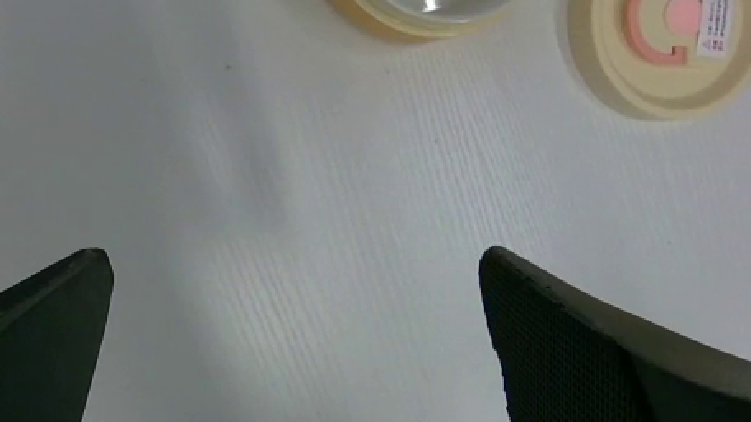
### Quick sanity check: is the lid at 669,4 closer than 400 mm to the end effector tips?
yes

